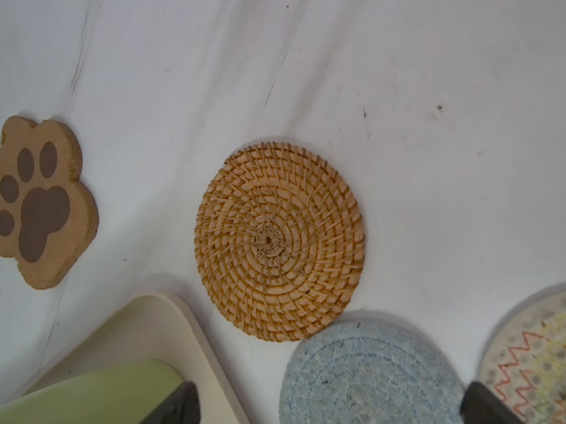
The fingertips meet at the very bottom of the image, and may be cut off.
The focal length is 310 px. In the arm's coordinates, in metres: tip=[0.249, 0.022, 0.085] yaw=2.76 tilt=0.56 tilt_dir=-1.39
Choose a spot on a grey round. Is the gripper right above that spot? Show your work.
Grey round: pixel (375, 422)
Where the gripper would land: (367, 325)
Error right in the image ≈ 0.004 m
Error up in the image ≈ -0.048 m
Image right, in the arm's axes = (cos(yaw), sin(yaw)) = (cos(2.76), sin(2.76)) = (-0.928, 0.372)
Image up, in the arm's axes = (-sin(yaw), cos(yaw)) = (-0.372, -0.928)
Move = error right × image right + error up × image up = 0.004 × (-0.928, 0.372) + (-0.048) × (-0.372, -0.928) = (0.014, 0.046) m
New position = tip + move = (0.249, 0.022) + (0.014, 0.046) = (0.263, 0.068) m
Distance to move = √(0.014² + 0.046²) = 0.048 m
Lined up (within 0.02 m)? 0.048 ≥ 0.02, so no
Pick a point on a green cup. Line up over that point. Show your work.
Green cup: pixel (41, 422)
Where the gripper would land: (367, 325)
Error right in the image ≈ -0.124 m
Error up in the image ≈ -0.027 m
Image right, in the arm's axes = (cos(yaw), sin(yaw)) = (cos(2.76), sin(2.76)) = (-0.928, 0.372)
Image up, in the arm's axes = (-sin(yaw), cos(yaw)) = (-0.372, -0.928)
Move = error right × image right + error up × image up = -0.124 × (-0.928, 0.372) + (-0.027) × (-0.372, -0.928) = (0.125, -0.021) m
New position = tip + move = (0.249, 0.022) + (0.125, -0.021) = (0.374, 0.001) m
Distance to move = √(0.125² + (-0.021)²) = 0.127 m
Lined up before moving (within 0.02 m)? 0.127 ≥ 0.02, so no
